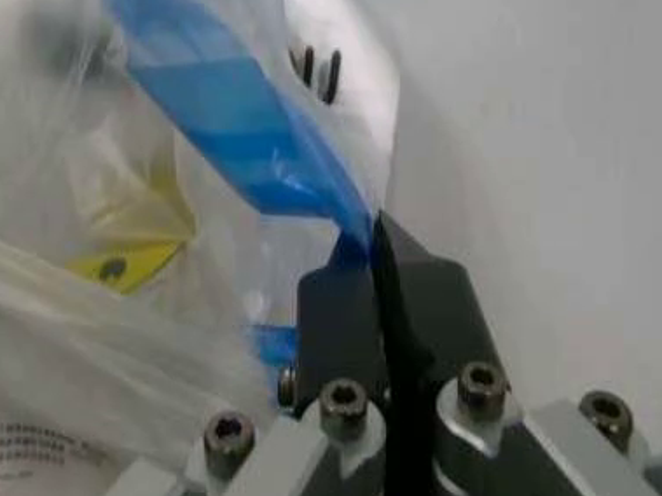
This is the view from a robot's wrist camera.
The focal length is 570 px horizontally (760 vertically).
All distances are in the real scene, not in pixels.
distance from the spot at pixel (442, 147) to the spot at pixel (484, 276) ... 7.8 cm
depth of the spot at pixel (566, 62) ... 41.2 cm
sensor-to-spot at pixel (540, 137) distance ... 41.5 cm
